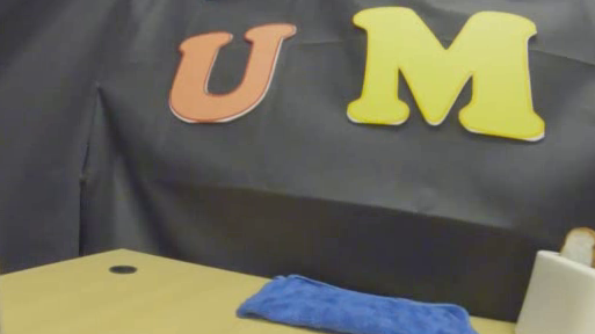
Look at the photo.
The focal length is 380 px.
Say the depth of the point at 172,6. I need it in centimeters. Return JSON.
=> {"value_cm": 107.5}
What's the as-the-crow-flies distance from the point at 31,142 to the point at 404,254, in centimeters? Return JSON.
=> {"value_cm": 101.0}
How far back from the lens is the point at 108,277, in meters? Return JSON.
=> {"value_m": 0.584}
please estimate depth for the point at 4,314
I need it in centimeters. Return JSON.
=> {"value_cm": 34.0}
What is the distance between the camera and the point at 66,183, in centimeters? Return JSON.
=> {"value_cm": 91.0}
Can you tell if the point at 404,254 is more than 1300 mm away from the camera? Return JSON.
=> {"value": false}
